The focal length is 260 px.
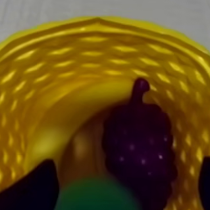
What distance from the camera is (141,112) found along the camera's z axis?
211mm

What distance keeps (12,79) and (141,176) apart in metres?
0.128

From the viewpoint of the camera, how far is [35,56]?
18.3cm

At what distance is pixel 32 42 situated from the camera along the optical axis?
16.4 cm

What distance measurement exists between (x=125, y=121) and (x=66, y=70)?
67 millimetres

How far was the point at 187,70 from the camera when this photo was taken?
0.641ft

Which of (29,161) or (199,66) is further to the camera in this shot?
(29,161)

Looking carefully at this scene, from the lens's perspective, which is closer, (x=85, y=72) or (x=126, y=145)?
(x=126, y=145)

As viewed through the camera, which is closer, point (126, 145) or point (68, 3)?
point (126, 145)

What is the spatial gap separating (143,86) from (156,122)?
0.119 feet

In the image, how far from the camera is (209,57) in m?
0.170

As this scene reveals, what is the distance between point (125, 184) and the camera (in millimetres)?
206

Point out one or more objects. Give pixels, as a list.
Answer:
- pear (97,205)

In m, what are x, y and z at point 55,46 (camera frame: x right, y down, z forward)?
(-0.037, -0.043, 0.182)

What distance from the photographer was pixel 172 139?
216 mm

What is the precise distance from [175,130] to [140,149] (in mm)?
42

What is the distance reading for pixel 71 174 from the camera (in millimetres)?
224

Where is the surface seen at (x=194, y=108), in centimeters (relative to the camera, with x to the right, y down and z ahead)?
(7.5, 0.3, 20.5)
